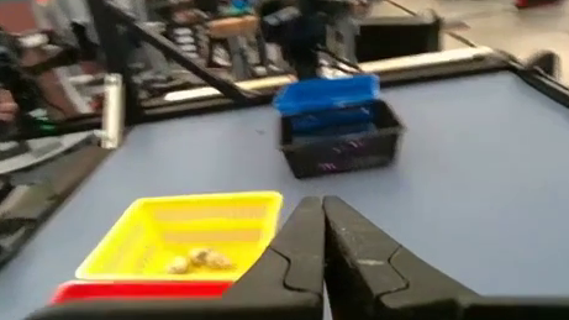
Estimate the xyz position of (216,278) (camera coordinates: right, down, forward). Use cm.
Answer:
(-5.0, 8.6, 29.4)

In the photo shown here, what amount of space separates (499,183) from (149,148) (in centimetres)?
53.0

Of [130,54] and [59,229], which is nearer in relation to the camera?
[59,229]

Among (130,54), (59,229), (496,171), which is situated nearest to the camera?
(496,171)

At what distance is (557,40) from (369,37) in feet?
7.349

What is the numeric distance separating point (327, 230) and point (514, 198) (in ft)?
1.296

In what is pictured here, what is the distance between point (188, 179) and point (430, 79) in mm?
482

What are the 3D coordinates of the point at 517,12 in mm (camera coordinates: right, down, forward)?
(2648, -1670, 4554)

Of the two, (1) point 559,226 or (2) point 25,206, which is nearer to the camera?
(1) point 559,226

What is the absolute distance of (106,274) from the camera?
31.5cm

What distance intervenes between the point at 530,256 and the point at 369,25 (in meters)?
2.428

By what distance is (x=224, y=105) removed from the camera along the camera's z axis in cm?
79.4

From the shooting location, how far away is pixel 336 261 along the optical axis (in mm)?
82

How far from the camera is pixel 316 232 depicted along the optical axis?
0.082 m

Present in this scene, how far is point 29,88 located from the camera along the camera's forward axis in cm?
80.3

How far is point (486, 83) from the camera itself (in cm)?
69.7

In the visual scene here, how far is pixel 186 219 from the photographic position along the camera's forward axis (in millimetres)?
409

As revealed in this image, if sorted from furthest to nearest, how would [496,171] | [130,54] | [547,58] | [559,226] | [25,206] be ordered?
[130,54], [547,58], [25,206], [496,171], [559,226]

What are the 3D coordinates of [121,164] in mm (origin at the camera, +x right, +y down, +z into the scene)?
(-263, 8, 644)

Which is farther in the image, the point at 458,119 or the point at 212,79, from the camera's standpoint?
the point at 212,79

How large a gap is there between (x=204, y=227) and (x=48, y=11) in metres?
2.253

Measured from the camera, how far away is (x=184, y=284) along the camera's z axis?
29.5 centimetres

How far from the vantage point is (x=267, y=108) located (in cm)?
77.3
